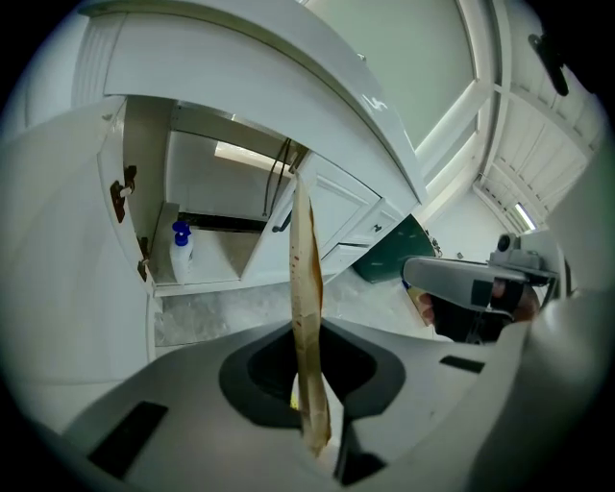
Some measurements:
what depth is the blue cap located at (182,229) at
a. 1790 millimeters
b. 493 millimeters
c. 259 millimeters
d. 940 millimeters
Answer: c
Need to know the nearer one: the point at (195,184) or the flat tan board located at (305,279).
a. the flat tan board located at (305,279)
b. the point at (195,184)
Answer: a
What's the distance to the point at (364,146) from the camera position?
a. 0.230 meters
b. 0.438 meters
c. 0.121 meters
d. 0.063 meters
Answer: a
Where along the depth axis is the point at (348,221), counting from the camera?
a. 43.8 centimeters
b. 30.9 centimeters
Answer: a
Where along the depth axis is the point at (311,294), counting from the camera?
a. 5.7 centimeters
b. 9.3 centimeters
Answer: b
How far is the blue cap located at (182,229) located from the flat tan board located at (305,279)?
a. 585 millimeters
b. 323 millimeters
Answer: b
